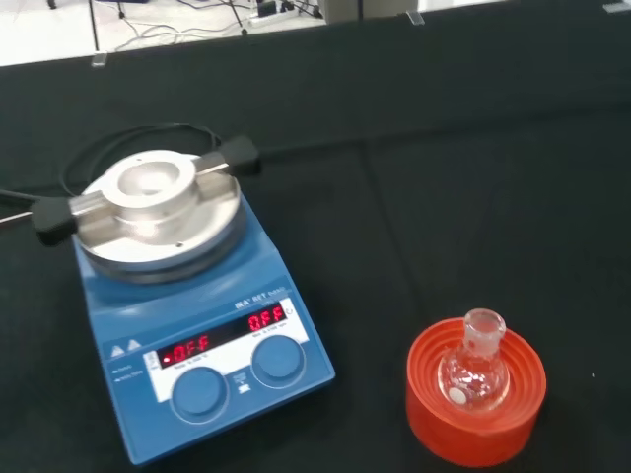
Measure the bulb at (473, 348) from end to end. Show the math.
Physical span ≈ 7.2 cm
Endpoints: (473, 310), (473, 411)
Span in pixels = 411 − 310 = 101 px
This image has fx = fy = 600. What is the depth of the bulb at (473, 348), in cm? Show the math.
Depth = focal length × physical span / span in pixels = 600 × 7.2 / 101 = 42.8 cm
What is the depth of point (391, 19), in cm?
97.4
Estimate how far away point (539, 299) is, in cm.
53.3
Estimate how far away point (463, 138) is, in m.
0.72
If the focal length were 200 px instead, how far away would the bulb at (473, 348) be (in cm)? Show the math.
Depth = focal length × physical span / span in pixels = 200 × 7.2 / 101 = 14.3 cm
